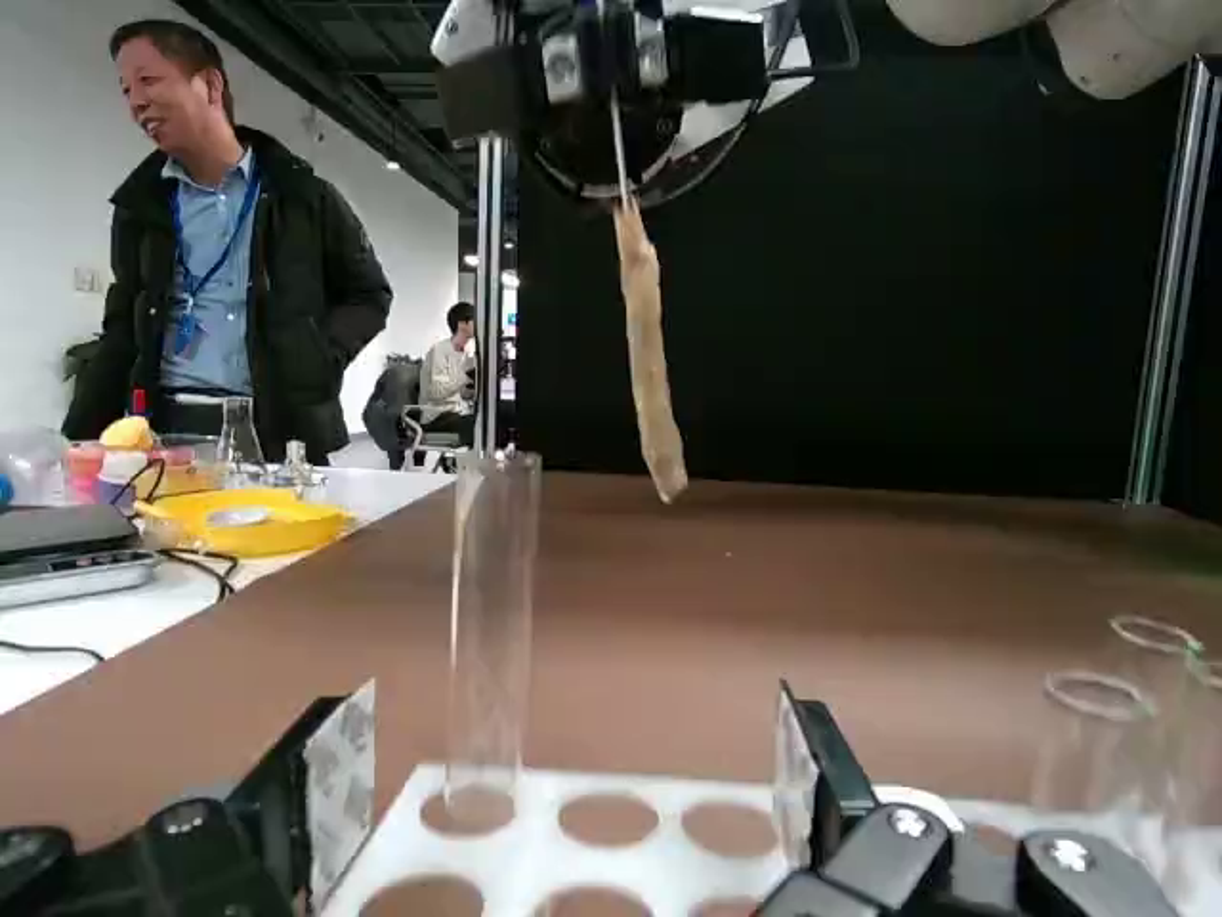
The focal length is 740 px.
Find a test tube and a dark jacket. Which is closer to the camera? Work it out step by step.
Test tube: pixel (499, 486), depth ≈ 17.3 cm
Dark jacket: pixel (319, 291), depth ≈ 135.8 cm
Comparison: 17.3 < 135.8
Closer to the camera: test tube
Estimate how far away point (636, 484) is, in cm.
126.8
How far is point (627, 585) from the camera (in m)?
0.680
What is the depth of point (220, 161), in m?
1.280
